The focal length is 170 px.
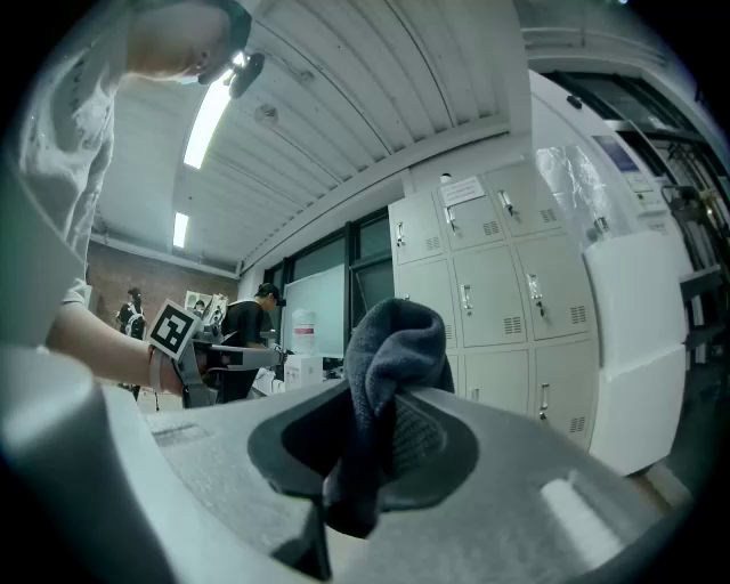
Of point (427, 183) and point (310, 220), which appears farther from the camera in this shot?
point (310, 220)

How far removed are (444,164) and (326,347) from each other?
2602 millimetres

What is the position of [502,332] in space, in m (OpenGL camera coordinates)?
(0.565, -0.166, -0.596)

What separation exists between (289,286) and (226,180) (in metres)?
2.15

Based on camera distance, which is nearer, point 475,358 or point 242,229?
point 475,358

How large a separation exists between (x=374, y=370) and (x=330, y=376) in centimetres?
220.2

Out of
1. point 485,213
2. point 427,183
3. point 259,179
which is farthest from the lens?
point 259,179

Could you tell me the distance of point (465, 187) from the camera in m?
0.79

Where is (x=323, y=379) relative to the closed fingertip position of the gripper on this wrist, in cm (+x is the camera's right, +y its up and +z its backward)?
(-44.6, -87.9, -160.6)

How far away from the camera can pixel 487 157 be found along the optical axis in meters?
1.12

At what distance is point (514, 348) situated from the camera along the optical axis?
0.55m

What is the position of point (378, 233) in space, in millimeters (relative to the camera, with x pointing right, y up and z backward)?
(170, 806, -2272)

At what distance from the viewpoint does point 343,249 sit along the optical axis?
8.525 ft

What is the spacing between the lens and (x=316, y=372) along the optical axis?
1.67 metres

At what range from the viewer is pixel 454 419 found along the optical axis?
55 millimetres

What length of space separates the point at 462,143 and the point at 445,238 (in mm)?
1350

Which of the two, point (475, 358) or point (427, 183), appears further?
point (427, 183)

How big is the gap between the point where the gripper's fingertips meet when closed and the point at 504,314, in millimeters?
771

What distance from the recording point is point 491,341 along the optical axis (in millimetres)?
616

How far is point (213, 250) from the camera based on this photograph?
335.1 centimetres

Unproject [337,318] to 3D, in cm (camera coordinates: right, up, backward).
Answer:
(-39.0, -36.0, -232.1)

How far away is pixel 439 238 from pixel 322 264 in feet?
7.64

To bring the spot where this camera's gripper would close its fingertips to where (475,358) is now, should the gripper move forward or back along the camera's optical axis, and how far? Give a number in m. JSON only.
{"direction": "forward", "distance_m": 0.534}

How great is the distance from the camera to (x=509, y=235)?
63.4 centimetres

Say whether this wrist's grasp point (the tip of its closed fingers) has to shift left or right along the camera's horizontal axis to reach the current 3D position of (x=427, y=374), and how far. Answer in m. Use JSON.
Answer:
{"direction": "right", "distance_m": 0.044}

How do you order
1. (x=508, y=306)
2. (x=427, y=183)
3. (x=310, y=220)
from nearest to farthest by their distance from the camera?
(x=508, y=306)
(x=427, y=183)
(x=310, y=220)

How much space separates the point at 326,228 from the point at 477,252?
2.35 metres
